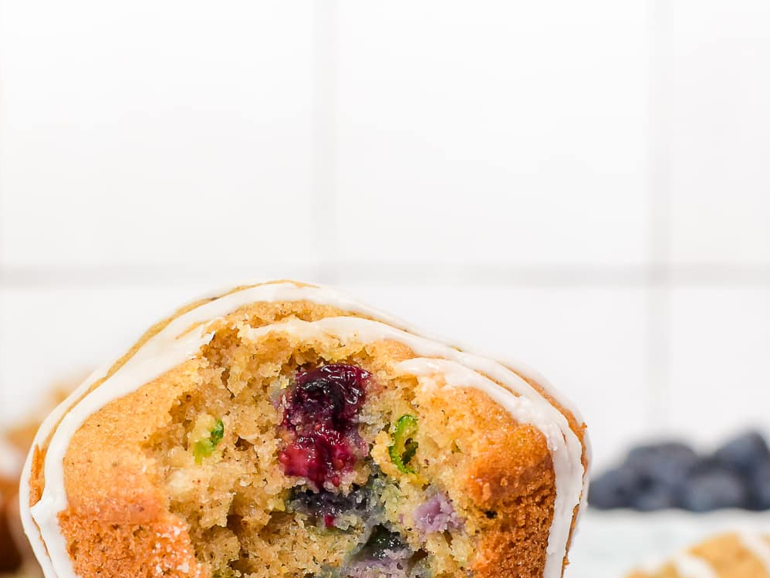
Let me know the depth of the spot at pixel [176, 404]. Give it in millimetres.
Around 301 mm
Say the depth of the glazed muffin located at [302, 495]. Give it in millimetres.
Around 310 mm
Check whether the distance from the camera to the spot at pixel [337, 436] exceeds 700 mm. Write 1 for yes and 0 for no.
0
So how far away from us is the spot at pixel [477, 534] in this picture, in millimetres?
Around 301 mm
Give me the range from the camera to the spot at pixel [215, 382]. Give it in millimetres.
Around 305 mm
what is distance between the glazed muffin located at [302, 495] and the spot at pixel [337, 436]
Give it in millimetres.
Around 10 mm
